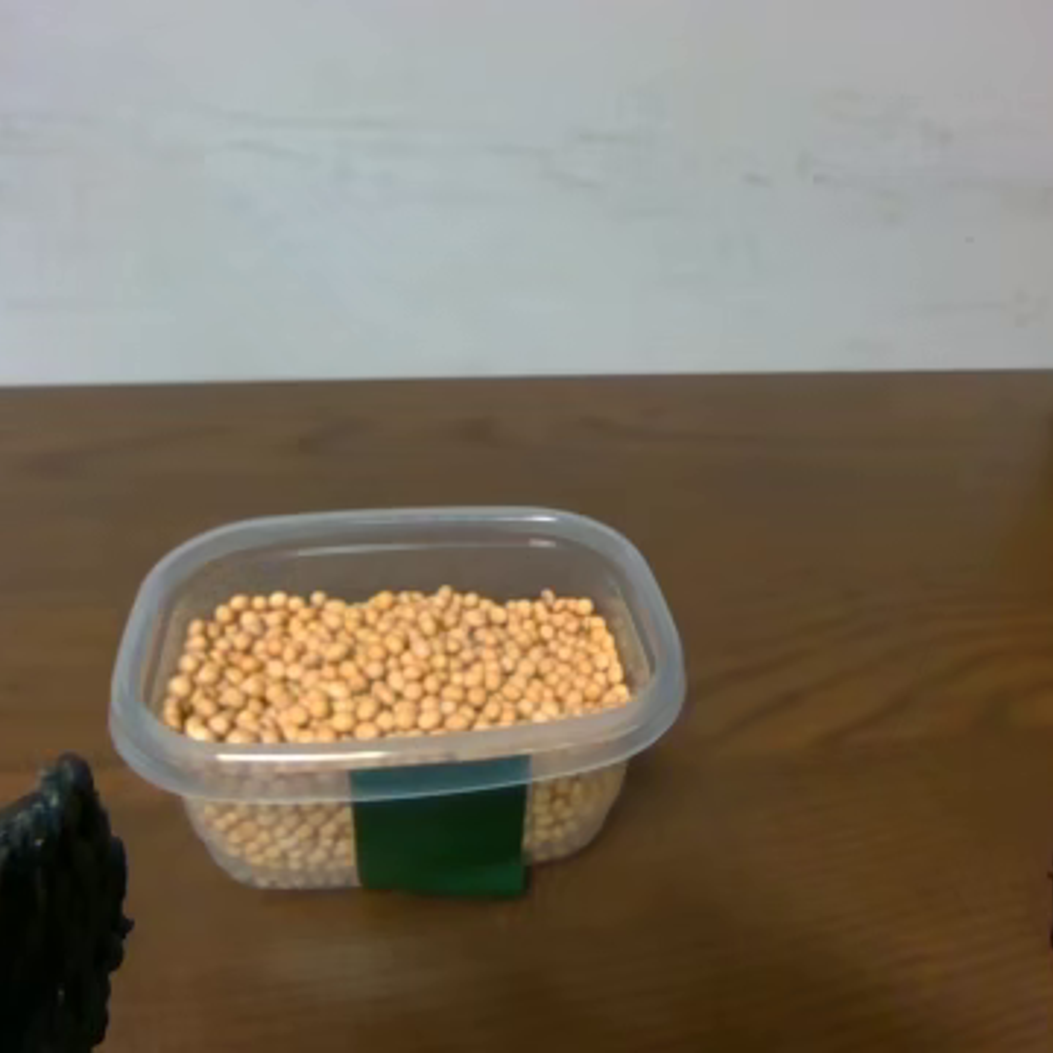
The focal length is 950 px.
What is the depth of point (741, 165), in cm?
57.8
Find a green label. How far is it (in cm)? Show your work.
Location: (440, 838)
Endpoints: (355, 827), (522, 827)
Apparent span = 522 - 355 = 167 px
Physical span: about 4.5 cm
Depth = focal length * physical span / apparent span = 950 * 4.5 / 167 = 25.6 cm
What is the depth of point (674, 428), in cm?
56.8
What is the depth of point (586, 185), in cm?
56.6
